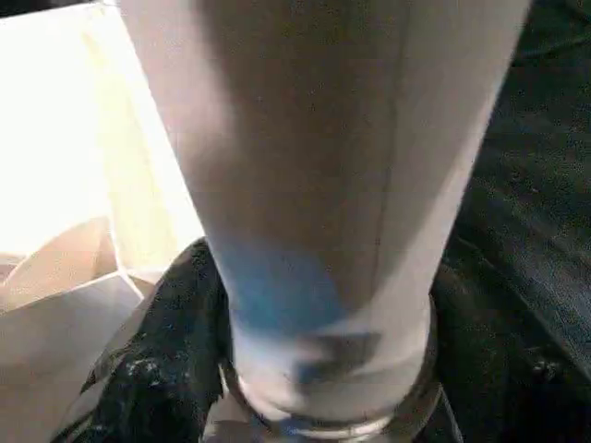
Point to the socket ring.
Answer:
(323, 421)

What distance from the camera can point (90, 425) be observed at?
0.054 metres
